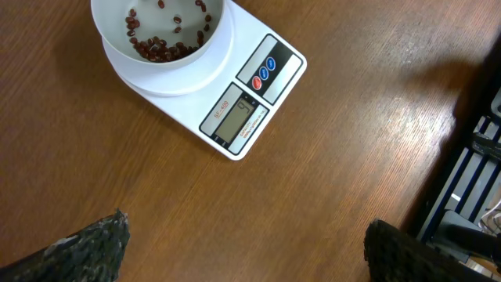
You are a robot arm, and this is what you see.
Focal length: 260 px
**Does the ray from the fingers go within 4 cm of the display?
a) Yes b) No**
a

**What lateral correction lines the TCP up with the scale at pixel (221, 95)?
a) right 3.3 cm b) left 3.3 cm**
b

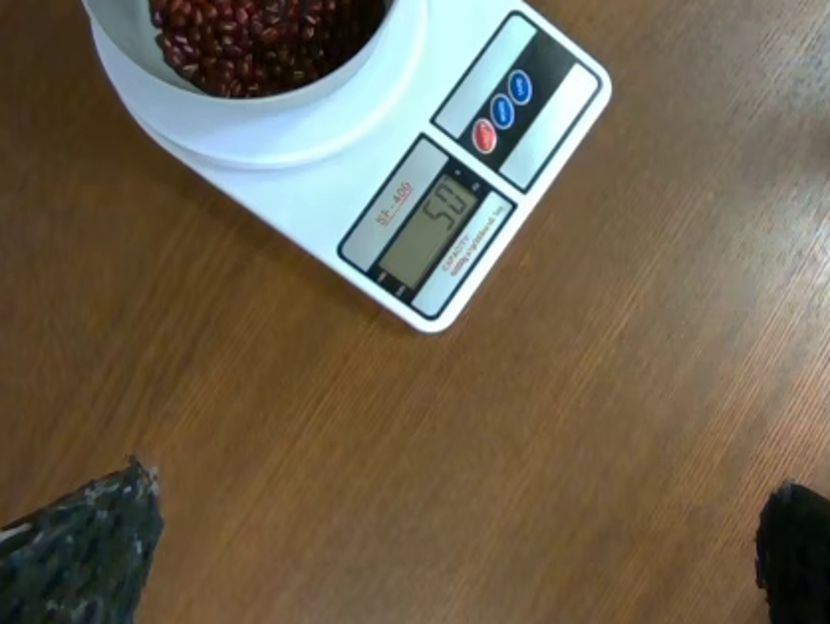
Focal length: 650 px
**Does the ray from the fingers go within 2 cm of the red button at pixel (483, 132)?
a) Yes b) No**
a

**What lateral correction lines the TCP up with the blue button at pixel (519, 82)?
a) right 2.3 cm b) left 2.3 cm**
a

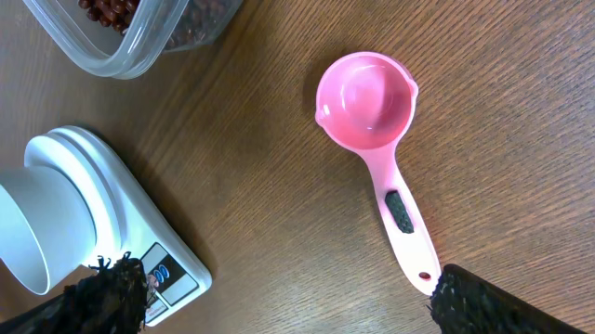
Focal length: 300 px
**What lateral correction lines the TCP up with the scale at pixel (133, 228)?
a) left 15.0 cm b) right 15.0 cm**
a

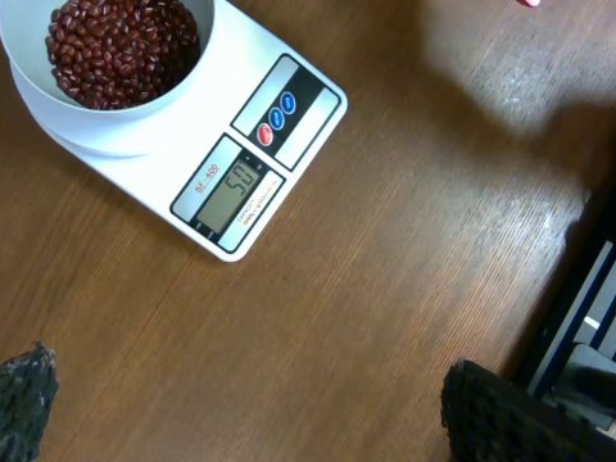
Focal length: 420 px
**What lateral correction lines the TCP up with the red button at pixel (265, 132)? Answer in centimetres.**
right 0.7 cm

